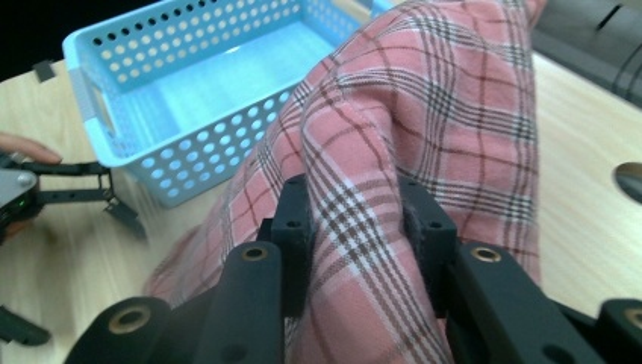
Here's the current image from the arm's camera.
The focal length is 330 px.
(1) Roughly how far is the spot at (603, 81) from the spot at (403, 269) in the actual scene?
Solution: 1650 mm
(2) Say the depth of the spot at (76, 311).
Solution: 264 mm
(3) Do you think the spot at (600, 166) or the spot at (403, 269) is closer to the camera?
Solution: the spot at (403, 269)
(4) I'd like the distance from the camera to the spot at (162, 91).
Solution: 401 mm
(5) Report the depth value at the spot at (603, 81).
Solution: 1259 mm
